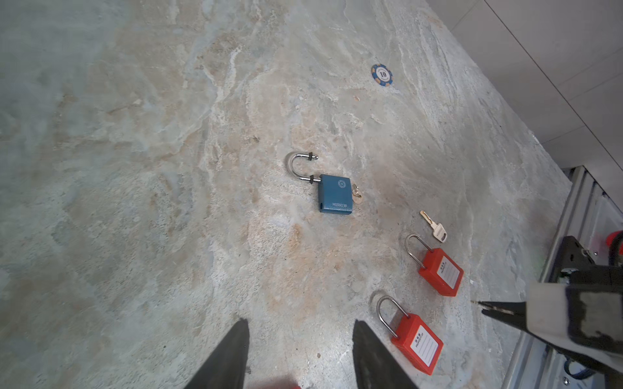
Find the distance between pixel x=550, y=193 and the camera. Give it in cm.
43 cm
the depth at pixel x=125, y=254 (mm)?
199 mm
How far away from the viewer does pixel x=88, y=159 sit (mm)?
209 mm
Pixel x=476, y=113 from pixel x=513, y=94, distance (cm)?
19 cm
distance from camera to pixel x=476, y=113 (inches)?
17 in
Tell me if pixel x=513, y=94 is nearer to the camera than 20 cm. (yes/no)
No
